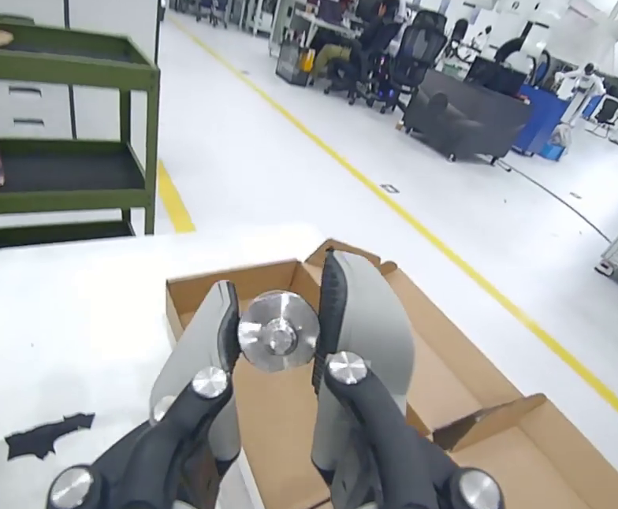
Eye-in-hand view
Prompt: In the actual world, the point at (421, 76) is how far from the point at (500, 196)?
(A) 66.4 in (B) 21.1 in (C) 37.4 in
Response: A

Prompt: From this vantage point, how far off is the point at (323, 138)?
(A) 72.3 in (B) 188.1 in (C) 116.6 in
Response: C

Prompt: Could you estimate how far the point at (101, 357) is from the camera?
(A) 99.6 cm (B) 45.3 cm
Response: B

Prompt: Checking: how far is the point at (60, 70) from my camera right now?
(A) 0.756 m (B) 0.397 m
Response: A

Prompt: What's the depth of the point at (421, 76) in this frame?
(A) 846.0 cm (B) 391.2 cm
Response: B

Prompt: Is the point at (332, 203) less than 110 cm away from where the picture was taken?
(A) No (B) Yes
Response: A

